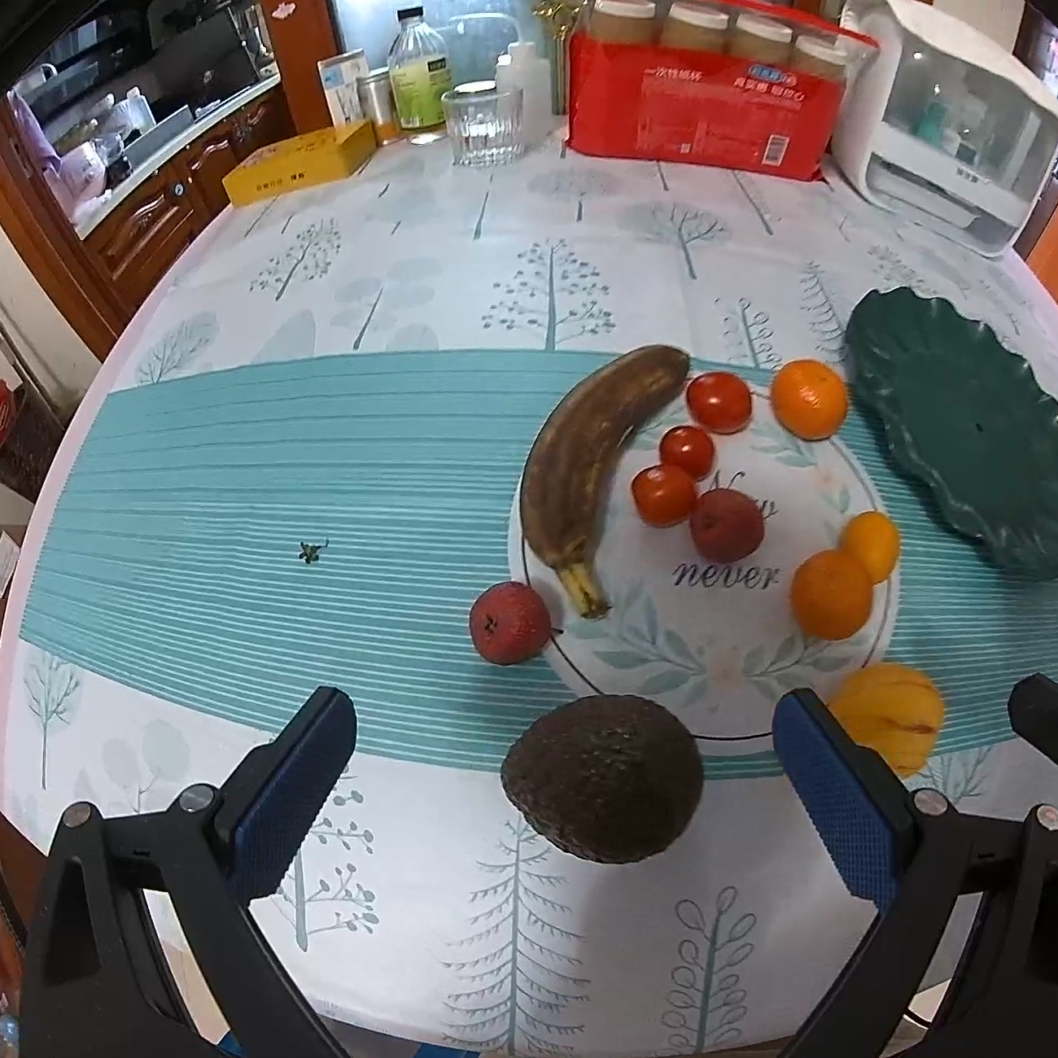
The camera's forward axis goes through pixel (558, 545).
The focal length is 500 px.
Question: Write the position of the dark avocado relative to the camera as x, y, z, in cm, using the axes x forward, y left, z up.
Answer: (13.7, -1.3, -6.7)

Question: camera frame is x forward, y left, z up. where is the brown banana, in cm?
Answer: (21.5, -1.2, 4.1)

